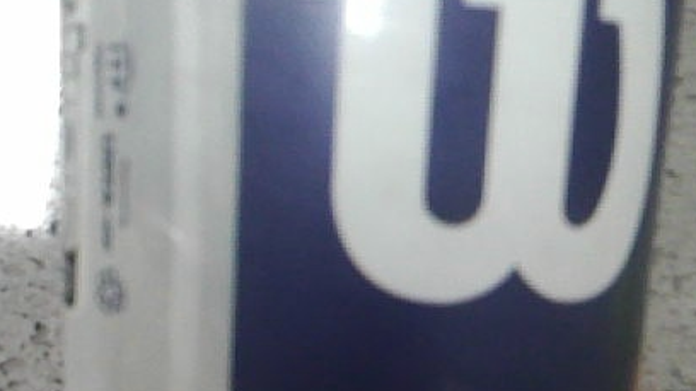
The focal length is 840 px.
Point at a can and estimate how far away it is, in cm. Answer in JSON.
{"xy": [365, 108], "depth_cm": 6.5}
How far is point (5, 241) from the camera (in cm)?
15.0
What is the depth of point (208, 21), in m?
0.06
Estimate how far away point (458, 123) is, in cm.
6.7
